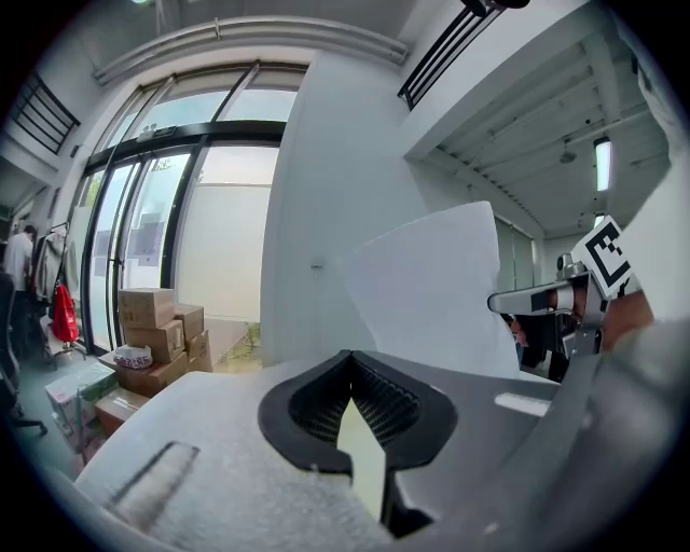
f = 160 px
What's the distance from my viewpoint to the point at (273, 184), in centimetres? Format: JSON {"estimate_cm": 102.2}
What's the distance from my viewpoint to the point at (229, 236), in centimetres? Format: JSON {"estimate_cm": 120.7}
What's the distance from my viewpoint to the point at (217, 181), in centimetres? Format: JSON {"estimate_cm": 118.7}
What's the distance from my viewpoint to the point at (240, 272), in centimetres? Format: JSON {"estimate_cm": 122.2}
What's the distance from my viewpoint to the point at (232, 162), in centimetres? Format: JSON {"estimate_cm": 123.4}
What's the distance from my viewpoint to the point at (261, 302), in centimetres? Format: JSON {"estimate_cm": 95.9}
